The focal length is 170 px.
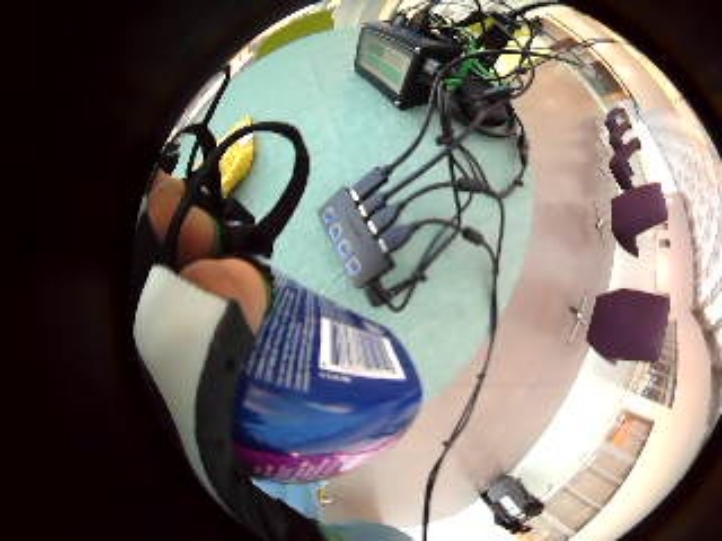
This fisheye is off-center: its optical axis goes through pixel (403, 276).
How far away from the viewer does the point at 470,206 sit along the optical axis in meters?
0.196

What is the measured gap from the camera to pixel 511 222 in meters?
0.212

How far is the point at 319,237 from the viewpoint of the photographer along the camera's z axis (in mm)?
163

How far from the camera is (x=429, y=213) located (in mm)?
185

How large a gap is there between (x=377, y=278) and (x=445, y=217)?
0.110 metres

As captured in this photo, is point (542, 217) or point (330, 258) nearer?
point (330, 258)

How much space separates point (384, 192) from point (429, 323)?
0.146 meters

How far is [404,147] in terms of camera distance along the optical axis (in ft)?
0.563

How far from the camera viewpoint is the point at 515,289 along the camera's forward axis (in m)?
0.218

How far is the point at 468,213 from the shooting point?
196 millimetres

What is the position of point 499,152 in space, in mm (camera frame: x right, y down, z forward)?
(151, -196, 204)

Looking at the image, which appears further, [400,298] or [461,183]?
[400,298]

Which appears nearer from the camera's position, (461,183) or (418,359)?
(461,183)

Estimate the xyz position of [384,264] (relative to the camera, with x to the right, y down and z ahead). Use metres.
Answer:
(-0.015, -0.009, 0.135)

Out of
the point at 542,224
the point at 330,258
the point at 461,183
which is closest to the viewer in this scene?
the point at 461,183

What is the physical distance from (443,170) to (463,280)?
0.139 meters

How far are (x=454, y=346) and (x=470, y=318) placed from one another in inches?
1.57

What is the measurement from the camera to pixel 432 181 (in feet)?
0.602

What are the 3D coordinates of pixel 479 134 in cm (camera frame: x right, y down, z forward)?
(11.6, -21.8, 19.5)

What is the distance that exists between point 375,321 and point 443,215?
0.142 metres

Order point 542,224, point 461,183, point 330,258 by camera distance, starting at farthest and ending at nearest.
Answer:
point 542,224
point 330,258
point 461,183

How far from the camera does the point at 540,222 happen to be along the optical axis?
219mm

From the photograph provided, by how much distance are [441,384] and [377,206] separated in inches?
8.92
